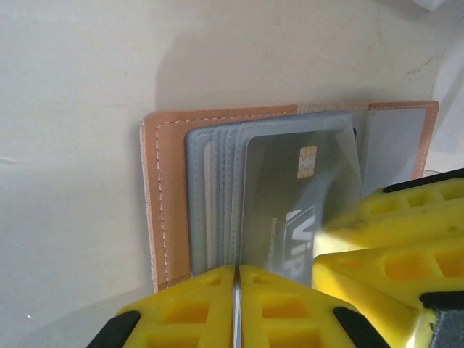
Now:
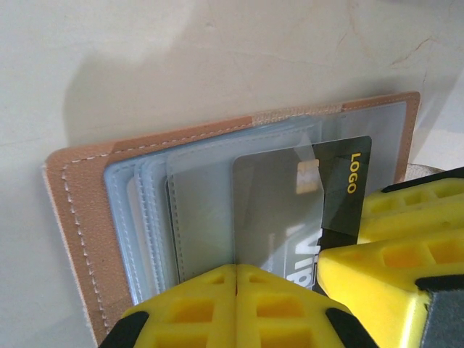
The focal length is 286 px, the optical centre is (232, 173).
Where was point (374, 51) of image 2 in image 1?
[394, 61]
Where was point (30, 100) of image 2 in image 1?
[140, 68]
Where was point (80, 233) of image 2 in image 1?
[160, 188]
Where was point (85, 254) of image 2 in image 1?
[161, 209]
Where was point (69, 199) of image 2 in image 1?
[157, 156]
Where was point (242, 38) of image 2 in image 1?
[297, 38]
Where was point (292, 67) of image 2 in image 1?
[331, 67]
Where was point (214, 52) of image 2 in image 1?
[275, 47]
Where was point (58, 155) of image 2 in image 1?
[155, 117]
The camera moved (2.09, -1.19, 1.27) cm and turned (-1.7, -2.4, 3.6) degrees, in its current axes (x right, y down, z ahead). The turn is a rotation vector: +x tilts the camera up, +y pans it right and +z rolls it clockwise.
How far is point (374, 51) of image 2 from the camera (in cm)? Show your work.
Match in image 1: (394, 61)
Lens distortion: small
Without the rotation = (394, 61) rotated by (1.7, 2.4, -3.6) degrees = (404, 37)
Disparity in x = 404 - 374 = 30 px
Pixels from centre = 404 - 232 = 172 px
Depth = (focal length × move right - pixels from centre × move ahead) / disparity = (286 × 2.09 - 172 × 1.27) / 30 = (597.74 - 218.44) / 30 = 379.3 / 30 = 12.6 cm
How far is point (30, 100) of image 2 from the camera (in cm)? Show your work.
Match in image 1: (140, 68)
Lens distortion: small
Without the rotation = (140, 68) rotated by (1.7, 2.4, -3.6) degrees = (145, 65)
Disparity in x = 145 - 30 = 115 px
Pixels from centre = 145 - 232 = -87 px
Depth = (focal length × move right - pixels from centre × move ahead) / disparity = (286 × 2.09 - (-87) × 1.27) / 115 = (597.74 - (-110.49)) / 115 = 708.23 / 115 = 6.2 cm
